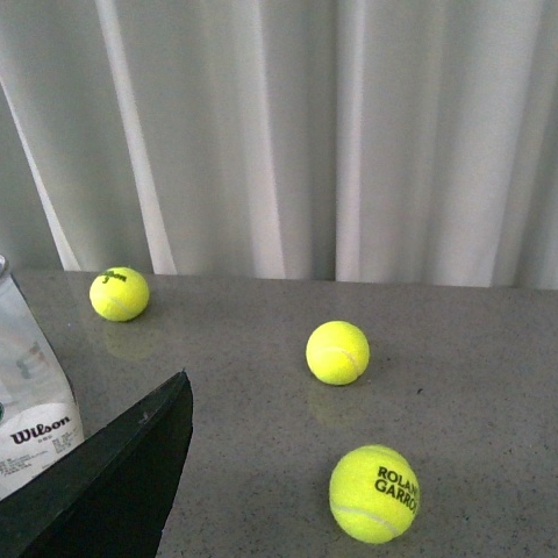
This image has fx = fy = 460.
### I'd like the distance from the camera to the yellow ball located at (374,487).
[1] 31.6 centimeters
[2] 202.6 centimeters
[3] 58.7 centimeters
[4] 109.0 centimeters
[1] 31.6 centimeters

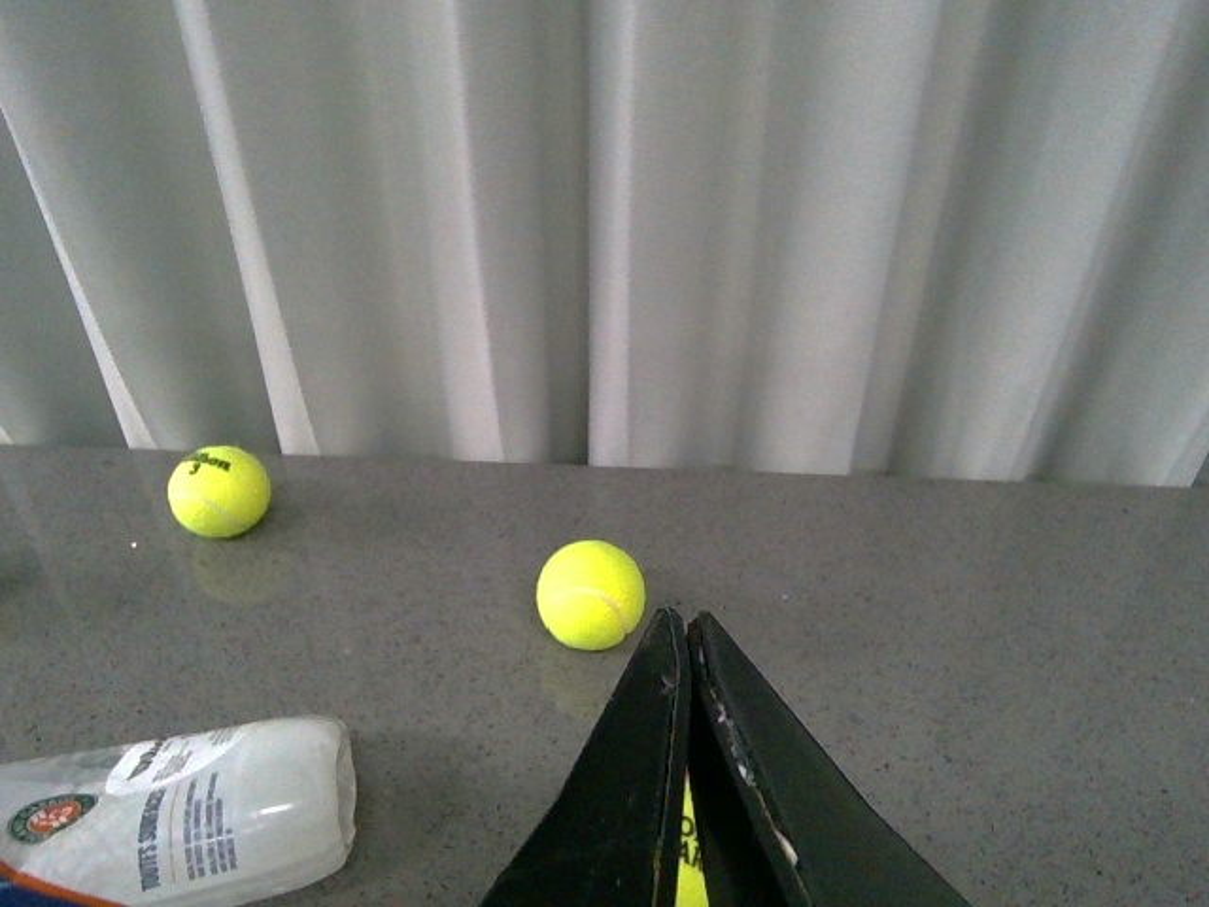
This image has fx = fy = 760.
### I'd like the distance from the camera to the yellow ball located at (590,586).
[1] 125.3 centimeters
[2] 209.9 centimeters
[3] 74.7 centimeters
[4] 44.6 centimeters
[4] 44.6 centimeters

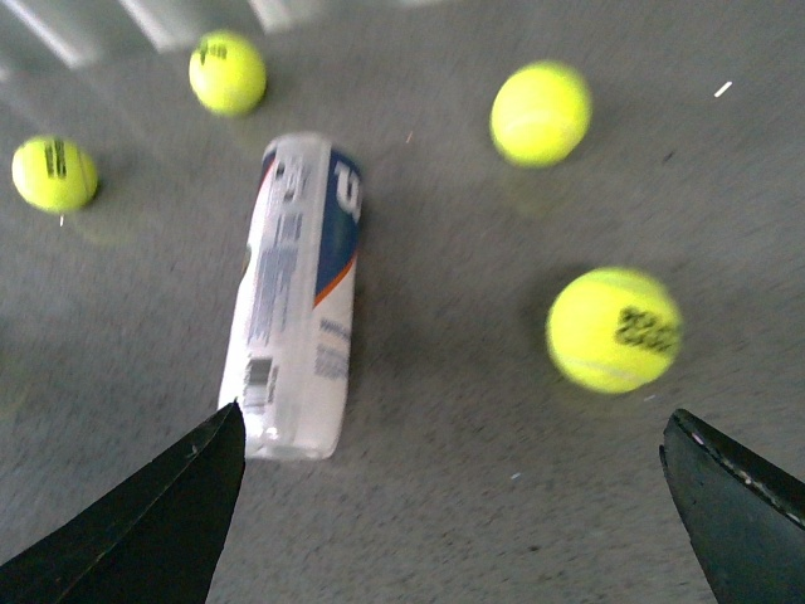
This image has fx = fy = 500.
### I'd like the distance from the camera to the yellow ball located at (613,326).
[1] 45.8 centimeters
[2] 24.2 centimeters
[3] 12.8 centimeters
[2] 24.2 centimeters

